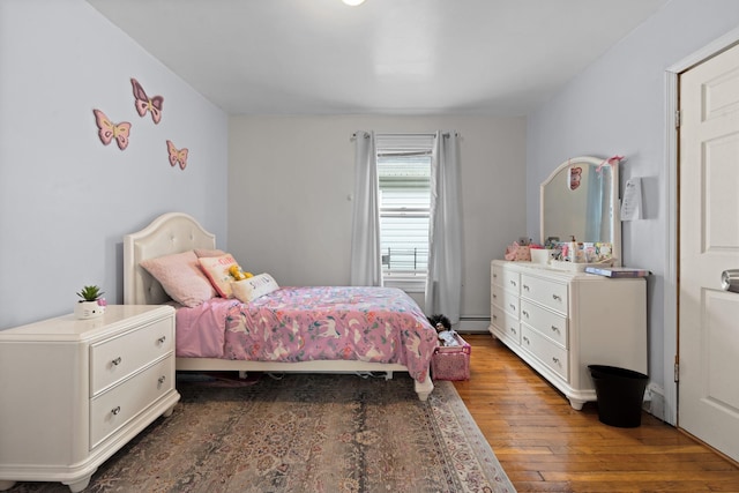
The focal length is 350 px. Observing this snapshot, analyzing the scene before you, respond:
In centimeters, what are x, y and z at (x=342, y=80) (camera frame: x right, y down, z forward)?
(-25, -151, 320)

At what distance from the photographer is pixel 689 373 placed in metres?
1.97

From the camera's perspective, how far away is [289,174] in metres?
4.14

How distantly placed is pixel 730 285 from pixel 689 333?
4.65 feet

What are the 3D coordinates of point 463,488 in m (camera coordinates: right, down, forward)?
(0.42, 1.08, 1.57)

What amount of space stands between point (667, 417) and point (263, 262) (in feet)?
12.3

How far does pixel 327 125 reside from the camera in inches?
162

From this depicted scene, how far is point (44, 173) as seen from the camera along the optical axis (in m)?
1.88

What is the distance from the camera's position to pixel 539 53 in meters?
2.73

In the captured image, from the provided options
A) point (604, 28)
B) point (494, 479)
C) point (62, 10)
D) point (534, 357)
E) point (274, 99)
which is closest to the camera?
point (494, 479)

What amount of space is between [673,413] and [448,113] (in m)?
3.31

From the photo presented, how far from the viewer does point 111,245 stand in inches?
92.7

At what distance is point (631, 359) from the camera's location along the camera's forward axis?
7.36 feet

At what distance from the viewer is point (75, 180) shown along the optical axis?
2.07 m

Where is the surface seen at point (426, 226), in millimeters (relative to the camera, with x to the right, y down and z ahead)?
(689, -237, 4246)

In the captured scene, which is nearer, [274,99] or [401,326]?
[401,326]

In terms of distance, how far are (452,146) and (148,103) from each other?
9.74 feet

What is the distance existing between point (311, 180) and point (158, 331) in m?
2.51

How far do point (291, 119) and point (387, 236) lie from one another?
5.81ft

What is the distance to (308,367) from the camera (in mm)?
2402

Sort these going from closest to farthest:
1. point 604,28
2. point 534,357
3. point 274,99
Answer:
point 604,28, point 534,357, point 274,99

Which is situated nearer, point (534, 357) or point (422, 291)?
point (534, 357)

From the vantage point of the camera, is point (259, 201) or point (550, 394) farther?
point (259, 201)
